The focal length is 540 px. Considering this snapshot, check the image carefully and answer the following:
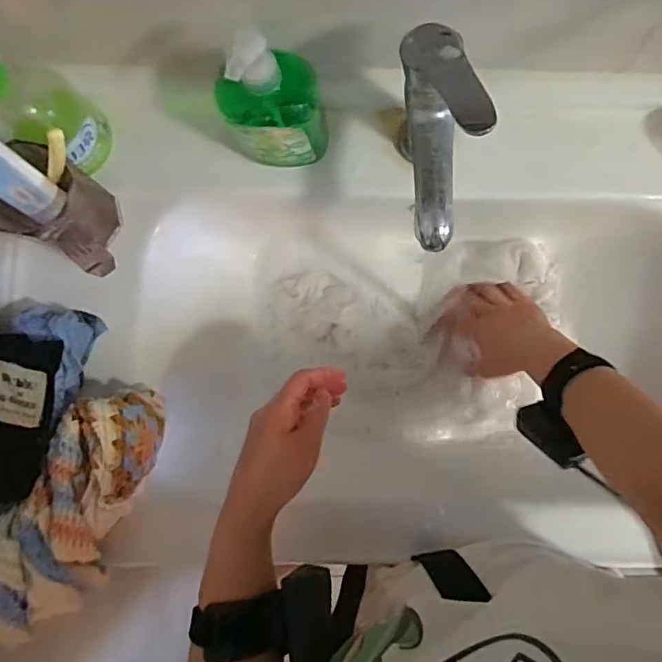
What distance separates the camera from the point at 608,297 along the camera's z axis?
1.831ft

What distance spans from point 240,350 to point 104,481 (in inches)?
8.29

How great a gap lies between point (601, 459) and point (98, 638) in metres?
0.647

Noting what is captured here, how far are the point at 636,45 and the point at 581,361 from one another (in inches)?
11.29

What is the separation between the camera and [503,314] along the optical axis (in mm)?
562

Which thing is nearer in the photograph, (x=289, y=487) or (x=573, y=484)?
(x=289, y=487)

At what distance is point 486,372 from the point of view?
582mm

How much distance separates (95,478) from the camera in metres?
0.472

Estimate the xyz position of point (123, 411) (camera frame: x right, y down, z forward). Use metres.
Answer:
(-0.175, 0.068, 0.490)

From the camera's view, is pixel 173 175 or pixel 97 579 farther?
pixel 173 175

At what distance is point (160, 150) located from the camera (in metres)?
0.566

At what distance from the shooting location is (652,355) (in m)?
0.532

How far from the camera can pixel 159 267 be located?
1.884 ft

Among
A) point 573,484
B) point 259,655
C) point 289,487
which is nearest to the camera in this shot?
point 259,655

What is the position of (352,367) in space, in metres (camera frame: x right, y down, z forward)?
(0.027, 0.041, 0.621)

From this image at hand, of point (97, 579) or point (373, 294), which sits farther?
point (373, 294)

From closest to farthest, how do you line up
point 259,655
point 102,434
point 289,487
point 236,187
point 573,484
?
point 259,655 < point 289,487 < point 102,434 < point 573,484 < point 236,187

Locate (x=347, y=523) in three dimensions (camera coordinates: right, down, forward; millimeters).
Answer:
(20, 201, 574)

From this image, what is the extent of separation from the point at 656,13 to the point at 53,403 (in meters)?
0.605

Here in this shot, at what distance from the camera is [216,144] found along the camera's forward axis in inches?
23.16

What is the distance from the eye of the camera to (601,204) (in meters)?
0.547

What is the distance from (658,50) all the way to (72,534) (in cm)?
65.5

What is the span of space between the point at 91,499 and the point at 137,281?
20.7cm
